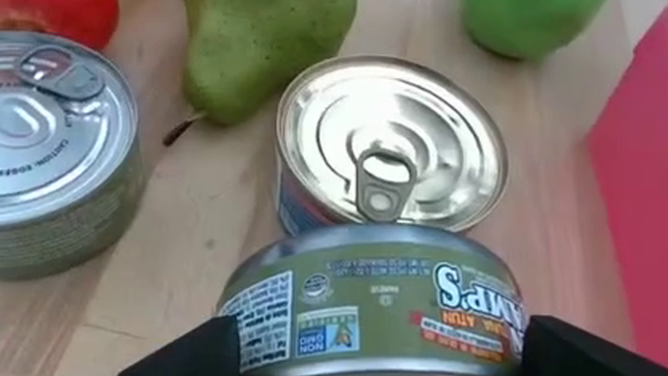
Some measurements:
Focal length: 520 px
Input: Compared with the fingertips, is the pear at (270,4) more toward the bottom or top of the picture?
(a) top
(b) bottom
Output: (a) top
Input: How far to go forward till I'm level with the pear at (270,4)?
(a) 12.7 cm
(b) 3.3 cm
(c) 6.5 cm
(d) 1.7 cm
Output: (a) 12.7 cm
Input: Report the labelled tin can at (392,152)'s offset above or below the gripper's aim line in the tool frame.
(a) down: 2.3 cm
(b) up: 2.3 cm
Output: (b) up: 2.3 cm
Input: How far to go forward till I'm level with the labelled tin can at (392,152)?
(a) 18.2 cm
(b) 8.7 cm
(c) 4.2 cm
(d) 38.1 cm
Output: (b) 8.7 cm
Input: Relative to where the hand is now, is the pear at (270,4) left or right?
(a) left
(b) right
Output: (a) left
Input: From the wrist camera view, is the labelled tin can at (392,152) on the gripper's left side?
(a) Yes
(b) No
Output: (b) No
